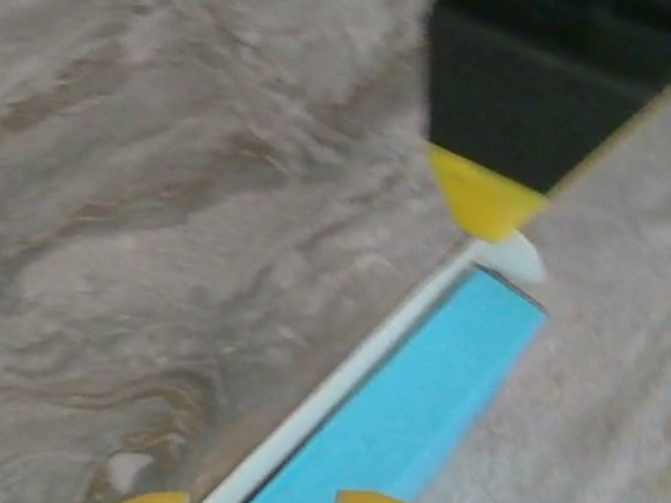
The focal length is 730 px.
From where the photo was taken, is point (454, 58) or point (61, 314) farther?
point (61, 314)

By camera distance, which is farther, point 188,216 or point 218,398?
point 188,216

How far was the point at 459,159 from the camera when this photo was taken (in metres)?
0.197

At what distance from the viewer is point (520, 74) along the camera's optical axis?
7.07 inches

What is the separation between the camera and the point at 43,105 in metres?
0.450

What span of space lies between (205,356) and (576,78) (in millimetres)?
249

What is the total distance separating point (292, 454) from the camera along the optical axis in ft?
0.643

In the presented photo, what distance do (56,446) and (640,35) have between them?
30.6 cm

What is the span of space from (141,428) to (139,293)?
2.95 inches

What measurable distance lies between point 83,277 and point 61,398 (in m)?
0.070

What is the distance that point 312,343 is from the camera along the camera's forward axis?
0.374 meters

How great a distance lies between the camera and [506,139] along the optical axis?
7.41 inches

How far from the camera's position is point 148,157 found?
431 millimetres

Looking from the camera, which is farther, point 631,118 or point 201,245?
point 201,245

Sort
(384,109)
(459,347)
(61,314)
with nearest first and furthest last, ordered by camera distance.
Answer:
(459,347) < (61,314) < (384,109)

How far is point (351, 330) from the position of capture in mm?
378

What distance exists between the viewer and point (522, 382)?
36.6 cm

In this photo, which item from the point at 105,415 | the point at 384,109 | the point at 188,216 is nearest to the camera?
the point at 105,415

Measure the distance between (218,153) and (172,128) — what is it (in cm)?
3.7

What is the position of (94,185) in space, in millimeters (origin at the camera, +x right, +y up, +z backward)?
(-144, 40, -421)

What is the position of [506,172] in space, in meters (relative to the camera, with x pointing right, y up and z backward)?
(0.043, 0.020, -0.192)

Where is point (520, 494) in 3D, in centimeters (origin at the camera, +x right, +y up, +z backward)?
(8.4, -11.1, -34.0)

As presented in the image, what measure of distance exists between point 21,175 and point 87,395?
152mm
